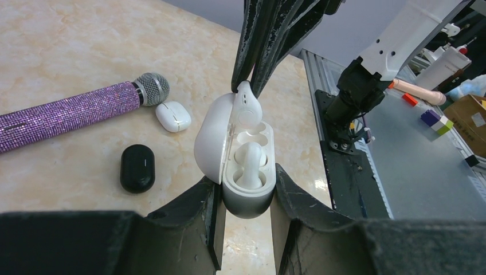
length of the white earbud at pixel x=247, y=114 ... 0.025 meters
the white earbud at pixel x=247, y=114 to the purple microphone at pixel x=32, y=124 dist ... 0.276 meters
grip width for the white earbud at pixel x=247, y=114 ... 0.014 meters
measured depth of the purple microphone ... 0.271 meters
